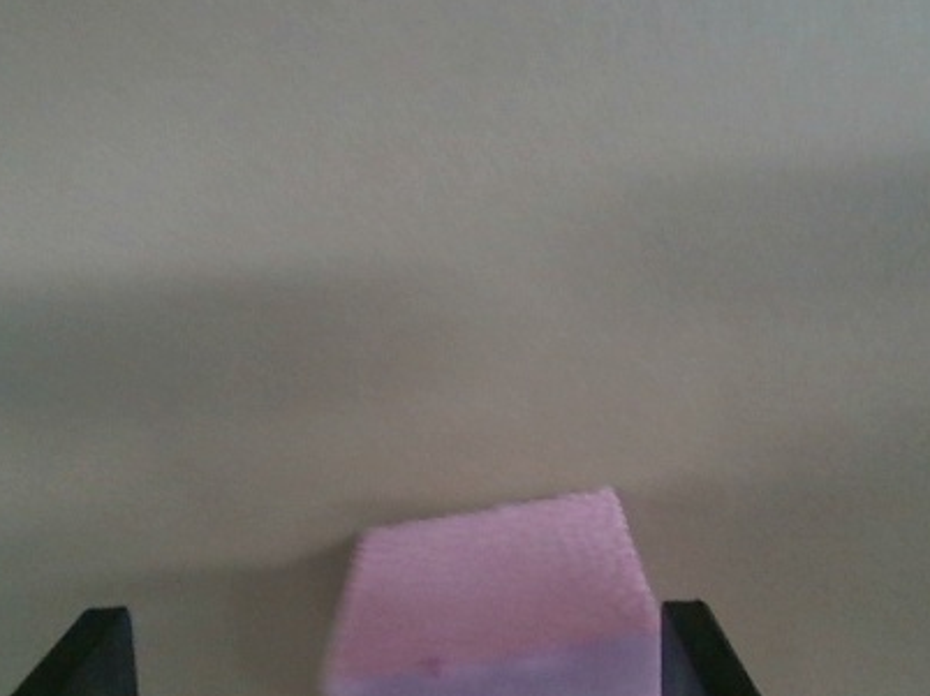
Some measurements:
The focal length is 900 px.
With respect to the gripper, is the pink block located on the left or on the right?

right

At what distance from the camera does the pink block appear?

15.2 centimeters

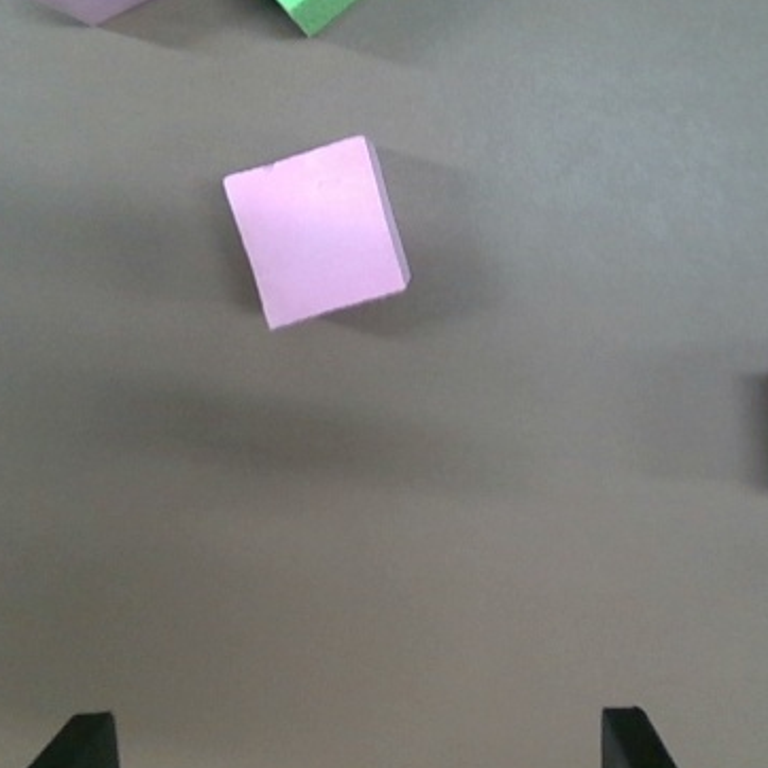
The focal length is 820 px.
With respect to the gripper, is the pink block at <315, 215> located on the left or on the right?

left

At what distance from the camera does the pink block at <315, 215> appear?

33.1 centimeters

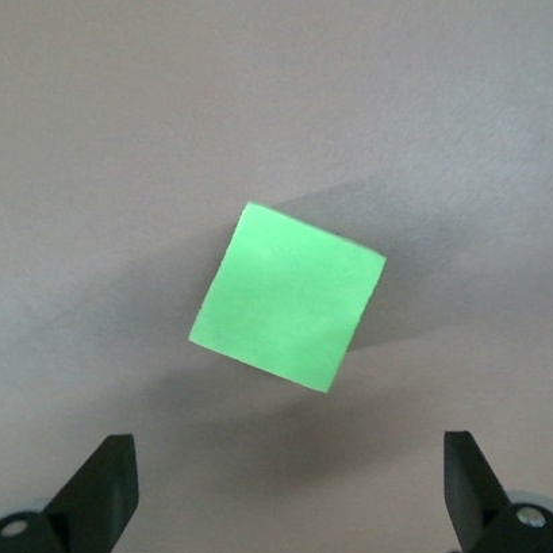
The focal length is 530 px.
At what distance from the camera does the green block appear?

20.3 centimeters

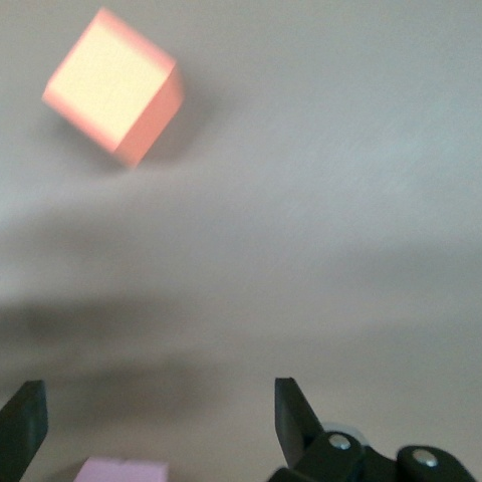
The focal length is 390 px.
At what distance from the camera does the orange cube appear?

23.2 centimeters

